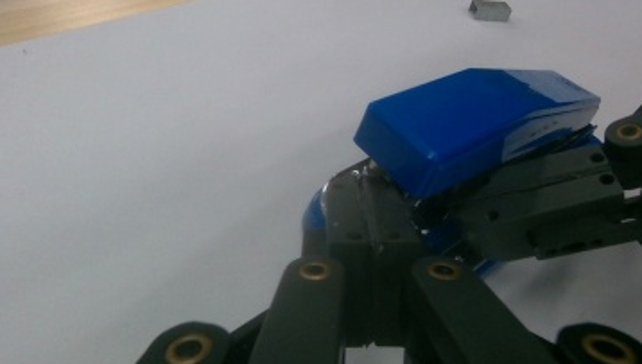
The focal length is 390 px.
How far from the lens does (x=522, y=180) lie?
96mm

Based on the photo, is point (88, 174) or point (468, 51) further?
point (468, 51)

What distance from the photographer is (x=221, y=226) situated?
13.6 cm

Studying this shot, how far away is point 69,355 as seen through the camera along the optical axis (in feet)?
0.344

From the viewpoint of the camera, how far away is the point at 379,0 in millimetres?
260

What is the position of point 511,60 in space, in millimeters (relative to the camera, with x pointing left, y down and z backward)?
(-112, -72, -229)

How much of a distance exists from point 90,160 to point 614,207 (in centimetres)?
17.0

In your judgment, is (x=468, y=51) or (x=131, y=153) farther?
(x=468, y=51)

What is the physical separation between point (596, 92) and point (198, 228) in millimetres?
221

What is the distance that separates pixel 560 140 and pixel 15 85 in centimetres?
22.1

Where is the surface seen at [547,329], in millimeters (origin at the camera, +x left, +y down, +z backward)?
(-73, 47, -123)

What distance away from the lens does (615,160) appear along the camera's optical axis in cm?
9.9

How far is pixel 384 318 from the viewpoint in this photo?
0.065 meters

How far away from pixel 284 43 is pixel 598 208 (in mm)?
171

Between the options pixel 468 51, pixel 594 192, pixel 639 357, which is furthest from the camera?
pixel 468 51

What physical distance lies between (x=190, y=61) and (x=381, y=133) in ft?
0.477

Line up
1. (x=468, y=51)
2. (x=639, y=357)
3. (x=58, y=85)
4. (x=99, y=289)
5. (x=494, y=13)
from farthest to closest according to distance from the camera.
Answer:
(x=494, y=13) > (x=468, y=51) > (x=58, y=85) > (x=99, y=289) > (x=639, y=357)

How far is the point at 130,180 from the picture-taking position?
0.477 feet

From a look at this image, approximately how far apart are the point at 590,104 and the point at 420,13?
154mm

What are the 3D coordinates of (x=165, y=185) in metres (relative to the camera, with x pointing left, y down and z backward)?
(0.058, 0.001, -0.145)

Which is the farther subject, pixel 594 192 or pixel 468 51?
pixel 468 51

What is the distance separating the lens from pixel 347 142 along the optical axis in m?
0.170

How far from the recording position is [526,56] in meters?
0.232
